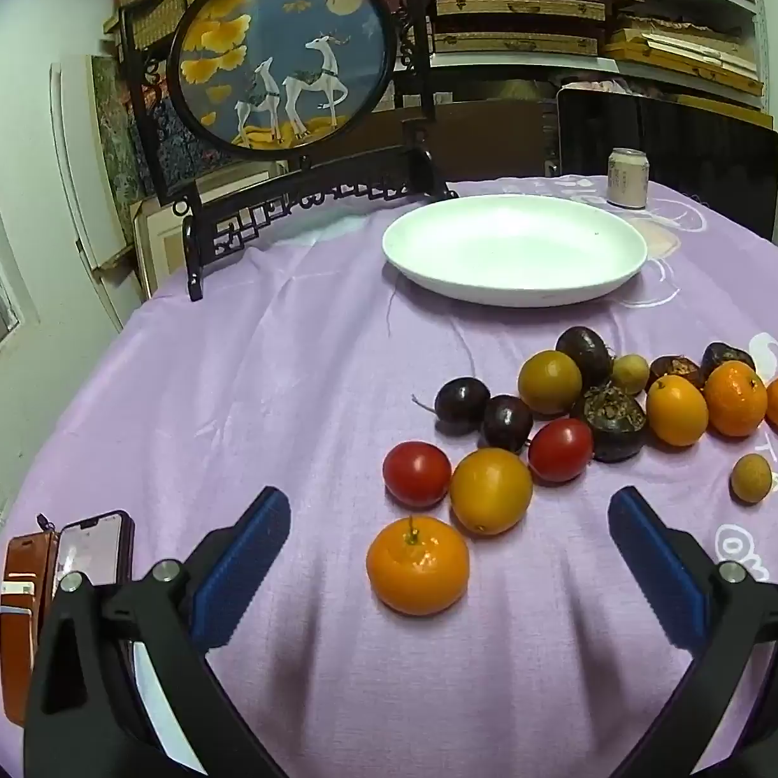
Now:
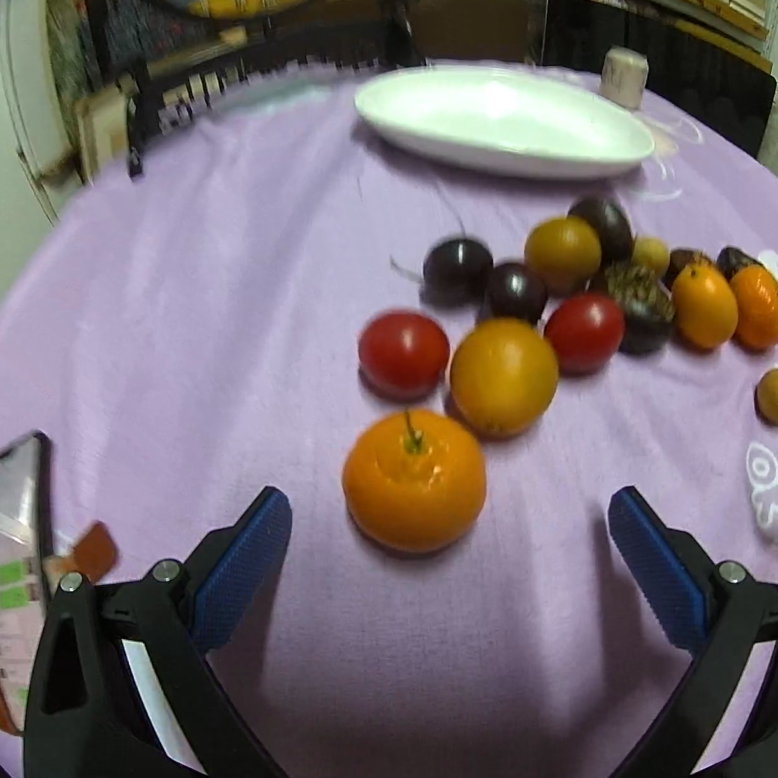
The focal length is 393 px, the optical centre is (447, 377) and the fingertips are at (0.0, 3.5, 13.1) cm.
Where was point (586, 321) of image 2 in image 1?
[559, 442]
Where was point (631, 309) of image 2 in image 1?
[603, 425]
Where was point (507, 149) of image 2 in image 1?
[510, 286]
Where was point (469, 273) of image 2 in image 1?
[470, 409]
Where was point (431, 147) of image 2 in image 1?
[446, 288]
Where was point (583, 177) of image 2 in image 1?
[579, 301]
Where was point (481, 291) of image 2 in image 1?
[479, 423]
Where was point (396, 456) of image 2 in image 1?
[400, 546]
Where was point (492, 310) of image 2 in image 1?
[486, 438]
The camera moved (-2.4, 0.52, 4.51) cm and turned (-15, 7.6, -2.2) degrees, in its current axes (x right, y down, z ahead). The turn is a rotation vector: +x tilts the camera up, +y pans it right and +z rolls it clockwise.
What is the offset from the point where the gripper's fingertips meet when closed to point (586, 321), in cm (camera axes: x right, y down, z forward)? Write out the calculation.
Match in image 1: (559, 442)
Lens distortion: small
With the camera's turn undone = (559, 442) rotated by (15, -7.6, 2.2) degrees = (503, 341)
Disparity in x = 503 − 586 = -83 px
Pixels from centre = 503 − 447 = 56 px
Depth = (focal length × move right − pixels from centre × move ahead) / disparity = (393 × (-2.4) − 56 × 4.51) / (-83) = (-943.2 − 252.56) / (-83) = -1195.76 / (-83) = 14.4 cm
Right of the camera ≈ 5.4 cm
Down from the camera ≈ -2.2 cm
From the fingertips = (right, down, depth) − fingertips = (5.4, -2.2, 14.4) − (0.0, 3.5, 13.1) = (5.4, -5.7, 1.3) cm
Between the fingers? no
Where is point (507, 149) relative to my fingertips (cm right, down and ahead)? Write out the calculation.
Match in image 1: (510, 286)
Lens distortion: too large to triangulate
Depth by eye ≈ 19.7 cm
Right of the camera ≈ 3.5 cm
Down from the camera ≈ -13.1 cm
From the fingertips = (right, down, depth) − fingertips = (3.5, -13.1, 19.7) − (0.0, 3.5, 13.1) = (3.5, -16.6, 6.6) cm
Between the fingers? no
